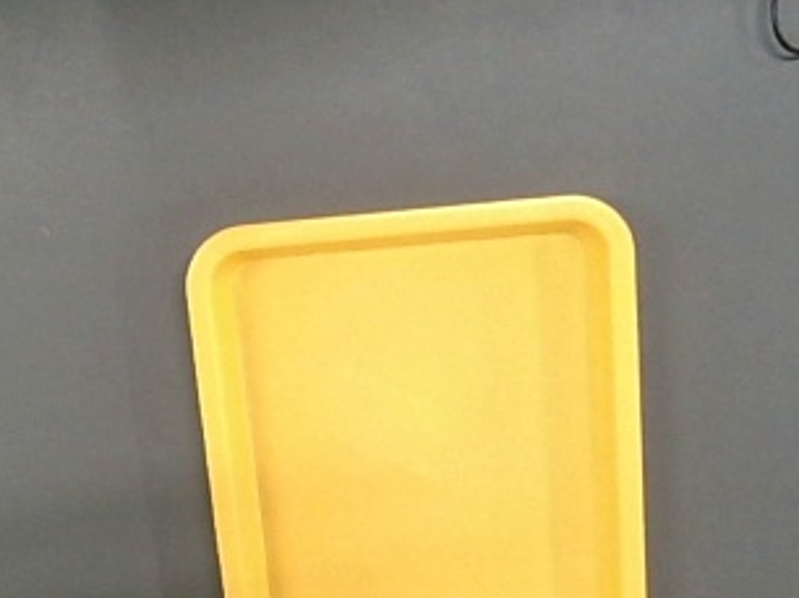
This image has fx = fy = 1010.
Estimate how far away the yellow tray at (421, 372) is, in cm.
62.4
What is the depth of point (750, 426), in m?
0.64
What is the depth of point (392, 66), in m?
0.61
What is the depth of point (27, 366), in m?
0.66
